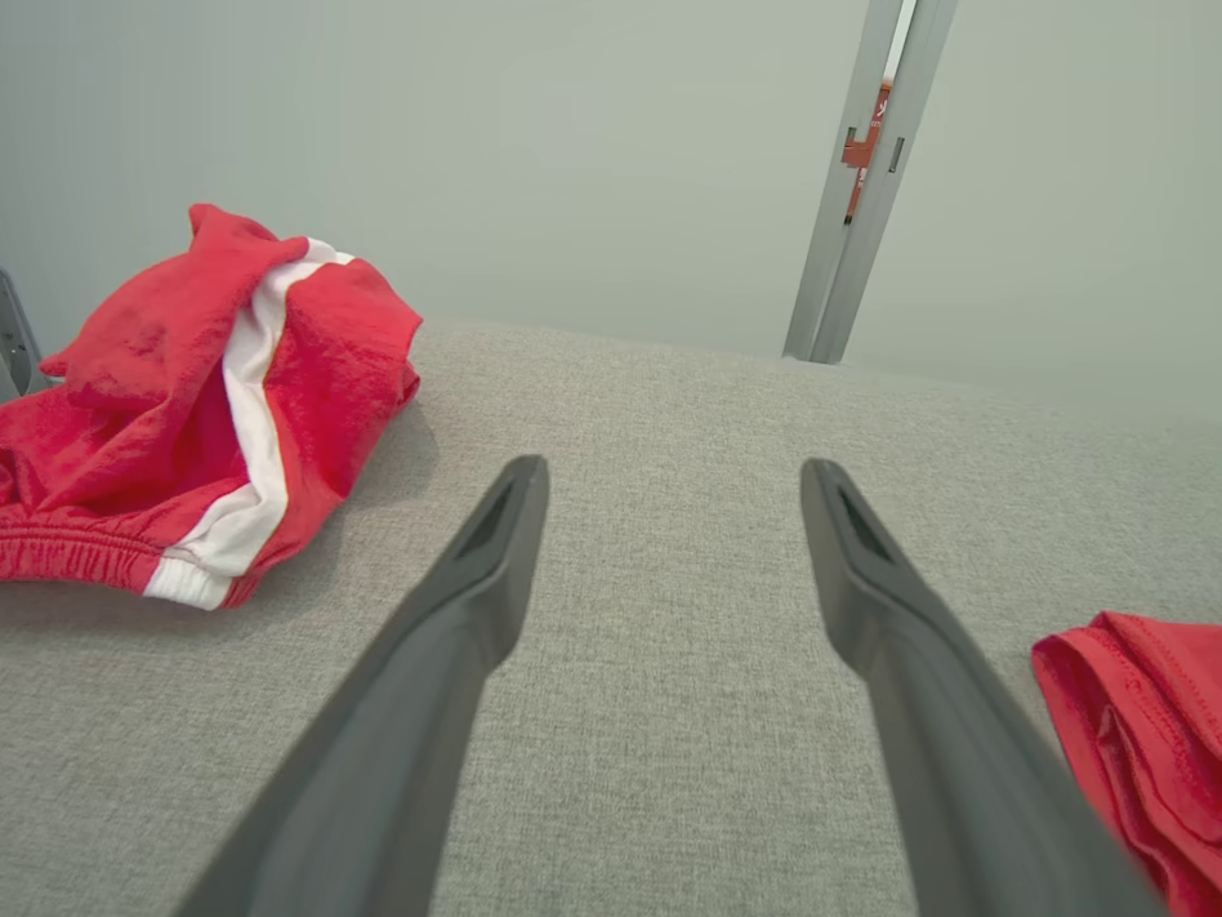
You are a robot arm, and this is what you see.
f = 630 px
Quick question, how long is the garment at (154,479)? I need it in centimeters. Around 16.0 centimeters, longest side.
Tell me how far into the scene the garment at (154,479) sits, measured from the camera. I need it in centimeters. It's roughly 20.9 centimeters from the lens.
